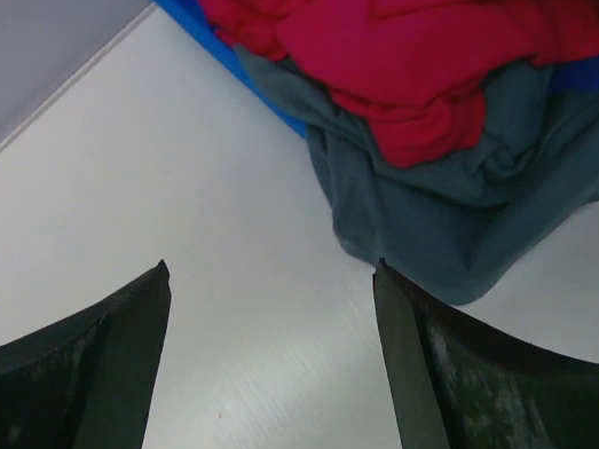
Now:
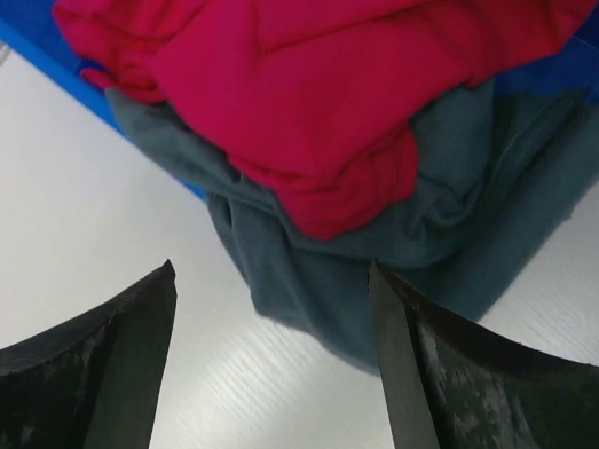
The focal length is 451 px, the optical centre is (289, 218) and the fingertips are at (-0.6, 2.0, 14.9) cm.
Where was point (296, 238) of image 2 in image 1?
[379, 165]
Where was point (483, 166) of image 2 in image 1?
[535, 137]
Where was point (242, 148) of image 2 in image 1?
[351, 83]
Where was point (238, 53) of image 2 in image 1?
[357, 16]
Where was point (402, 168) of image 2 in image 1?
[471, 120]
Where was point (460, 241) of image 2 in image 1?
[509, 195]
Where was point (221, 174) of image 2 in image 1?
[325, 110]
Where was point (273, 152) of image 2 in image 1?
[375, 88]
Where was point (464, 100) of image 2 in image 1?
[527, 76]
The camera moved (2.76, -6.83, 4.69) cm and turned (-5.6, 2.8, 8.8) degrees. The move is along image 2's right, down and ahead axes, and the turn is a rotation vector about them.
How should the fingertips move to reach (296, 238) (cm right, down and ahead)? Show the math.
In image 1: (379, 165)
Lens distortion: small
Without the rotation = (379, 165) rotated by (5.6, -2.8, -8.8) degrees = (345, 109)
Disparity in y = 109 - 238 = -129 px
Pixels from centre = 109 - 218 = -109 px
Depth = (focal length × move down - pixels from centre × move ahead) / disparity = (451 × (-6.83) - (-109) × 4.69) / (-129) = (-3080.33 - (-511.21)) / (-129) = -2569.12 / (-129) = 19.9 cm
Right of the camera = (x - centre x) × depth / focal length = (296 - 289) × 19.9 / 451 = 0.3 cm
Down from the camera = (y - centre y) × depth / focal length = (238 - 218) × 19.9 / 451 = 0.9 cm
Offset = (right, down, depth) - fingertips = (0.3, 0.9, 19.9) - (-0.6, 2.0, 14.9) = (0.9, -1.1, 5.0) cm
Would the fingertips close on that exact spot? no
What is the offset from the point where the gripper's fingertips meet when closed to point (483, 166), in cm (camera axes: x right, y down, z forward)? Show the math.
In image 1: (535, 137)
Lens distortion: small
Without the rotation = (535, 137) rotated by (5.6, -2.8, -8.8) degrees = (495, 58)
Disparity in y = 58 - 166 = -108 px
Pixels from centre = 58 - 218 = -160 px
Depth = (focal length × move down - pixels from centre × move ahead) / disparity = (451 × (-6.83) - (-160) × 4.69) / (-108) = (-3080.33 - (-750.4)) / (-108) = -2329.93 / (-108) = 21.6 cm
Right of the camera = (x - centre x) × depth / focal length = (483 - 289) × 21.6 / 451 = 9.3 cm
Down from the camera = (y - centre y) × depth / focal length = (166 - 218) × 21.6 / 451 = -2.5 cm
Offset = (right, down, depth) - fingertips = (9.3, -2.5, 21.6) - (-0.6, 2.0, 14.9) = (9.9, -4.5, 6.7) cm
Would the fingertips close on that exact spot? no
